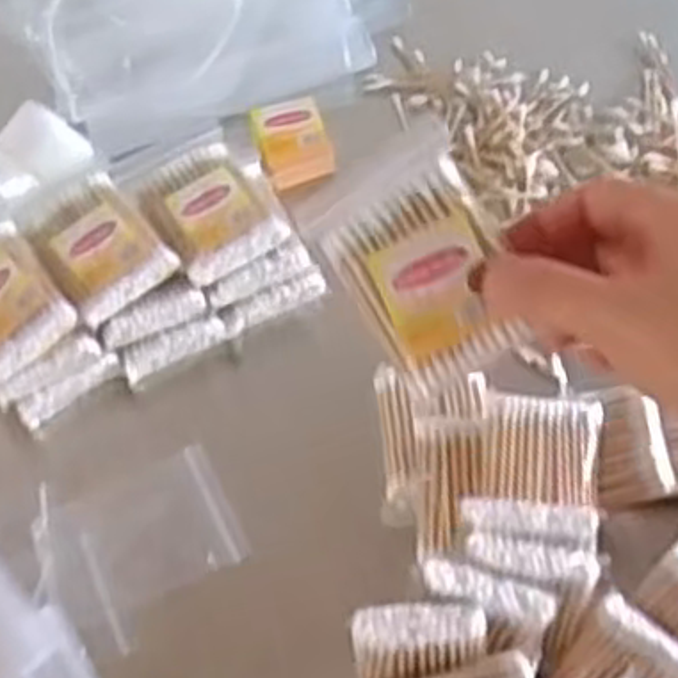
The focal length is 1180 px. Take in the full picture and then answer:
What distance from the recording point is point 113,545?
0.595 meters

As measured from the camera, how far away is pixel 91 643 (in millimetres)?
572

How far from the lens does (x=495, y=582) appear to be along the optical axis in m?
0.524

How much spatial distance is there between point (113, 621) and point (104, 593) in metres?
0.015

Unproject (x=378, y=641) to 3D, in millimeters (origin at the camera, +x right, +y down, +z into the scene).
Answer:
(16, 129, 515)

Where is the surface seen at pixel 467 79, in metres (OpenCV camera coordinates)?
(0.079, -0.161, 0.740)

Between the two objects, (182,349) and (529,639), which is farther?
(182,349)

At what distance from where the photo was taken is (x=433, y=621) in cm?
51.6

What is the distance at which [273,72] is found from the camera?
73.7 centimetres

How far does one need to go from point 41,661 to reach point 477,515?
216 millimetres

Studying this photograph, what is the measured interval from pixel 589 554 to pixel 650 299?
18.9 cm

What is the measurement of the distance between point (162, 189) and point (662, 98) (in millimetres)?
320

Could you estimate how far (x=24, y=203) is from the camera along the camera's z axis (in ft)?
2.040

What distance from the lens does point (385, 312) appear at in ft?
1.421

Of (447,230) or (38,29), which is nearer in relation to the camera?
(447,230)

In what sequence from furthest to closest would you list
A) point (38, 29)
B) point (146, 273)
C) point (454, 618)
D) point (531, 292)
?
point (38, 29)
point (146, 273)
point (454, 618)
point (531, 292)

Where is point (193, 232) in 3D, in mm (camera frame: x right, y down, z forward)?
(-76, -56, 615)

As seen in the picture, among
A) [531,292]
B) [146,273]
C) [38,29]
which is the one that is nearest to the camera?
[531,292]

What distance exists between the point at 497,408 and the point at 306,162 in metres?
0.209

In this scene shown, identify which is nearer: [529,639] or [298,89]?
[529,639]

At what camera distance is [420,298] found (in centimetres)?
43.0

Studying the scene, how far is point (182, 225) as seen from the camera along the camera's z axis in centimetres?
61.6

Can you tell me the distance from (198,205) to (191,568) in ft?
0.617
